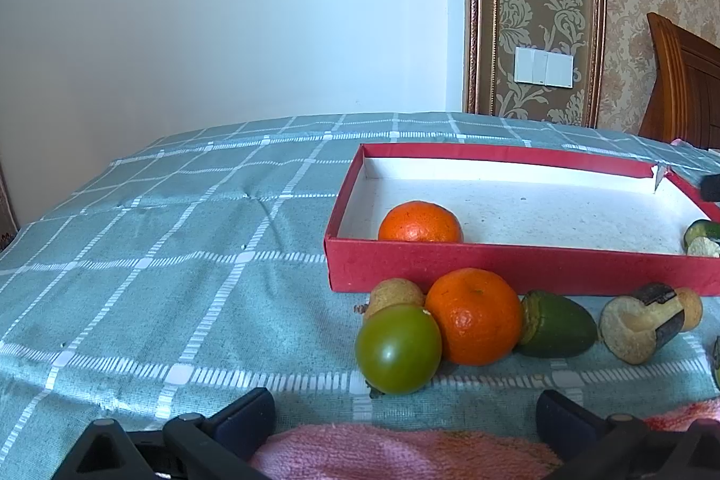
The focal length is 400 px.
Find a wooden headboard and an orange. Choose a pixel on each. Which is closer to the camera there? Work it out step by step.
Wooden headboard: pixel (705, 82), depth ≈ 88.4 cm
Orange: pixel (420, 221), depth ≈ 20.2 cm
Depths: 20.2 < 88.4
Closer: orange
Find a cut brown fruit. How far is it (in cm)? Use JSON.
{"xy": [642, 322], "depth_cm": 16.1}
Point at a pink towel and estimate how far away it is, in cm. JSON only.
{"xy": [406, 458], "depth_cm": 11.8}
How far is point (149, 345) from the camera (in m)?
0.18
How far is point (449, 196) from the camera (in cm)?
32.3
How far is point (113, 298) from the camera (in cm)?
21.3
